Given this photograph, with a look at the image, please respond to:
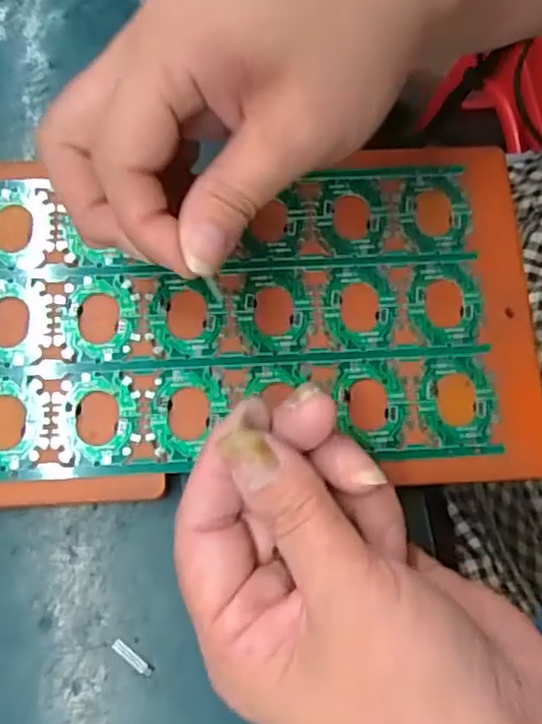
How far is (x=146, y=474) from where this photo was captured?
25.0cm

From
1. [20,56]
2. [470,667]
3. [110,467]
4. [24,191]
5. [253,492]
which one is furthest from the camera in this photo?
[20,56]

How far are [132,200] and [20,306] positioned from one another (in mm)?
90

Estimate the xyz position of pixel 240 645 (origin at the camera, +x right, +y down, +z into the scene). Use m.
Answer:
(-0.008, 0.077, 0.183)

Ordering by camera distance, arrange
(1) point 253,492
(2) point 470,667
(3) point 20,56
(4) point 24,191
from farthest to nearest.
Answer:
(3) point 20,56 > (4) point 24,191 > (1) point 253,492 > (2) point 470,667

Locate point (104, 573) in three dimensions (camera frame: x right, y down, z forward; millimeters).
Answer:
(-63, 80, 255)

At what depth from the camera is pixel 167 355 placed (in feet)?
0.852

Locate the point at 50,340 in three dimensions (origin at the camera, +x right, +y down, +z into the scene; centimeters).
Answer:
(-8.5, -0.8, 26.0)

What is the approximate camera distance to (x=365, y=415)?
0.839 feet

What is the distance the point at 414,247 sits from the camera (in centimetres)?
27.2

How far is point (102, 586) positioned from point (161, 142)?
163mm

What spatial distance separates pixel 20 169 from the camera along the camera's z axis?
277 millimetres

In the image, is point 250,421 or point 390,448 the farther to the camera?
point 390,448

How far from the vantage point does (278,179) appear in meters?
0.203

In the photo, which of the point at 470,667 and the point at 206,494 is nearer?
the point at 470,667

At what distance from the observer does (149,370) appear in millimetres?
258

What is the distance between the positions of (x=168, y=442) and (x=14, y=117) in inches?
6.56

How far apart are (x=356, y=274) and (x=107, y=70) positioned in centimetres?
12.0

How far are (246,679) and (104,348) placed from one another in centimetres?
13.3

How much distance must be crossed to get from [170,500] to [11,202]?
13.6 centimetres

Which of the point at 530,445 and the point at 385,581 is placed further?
the point at 530,445

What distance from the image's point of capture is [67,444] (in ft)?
0.823

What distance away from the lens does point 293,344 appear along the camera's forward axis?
262mm
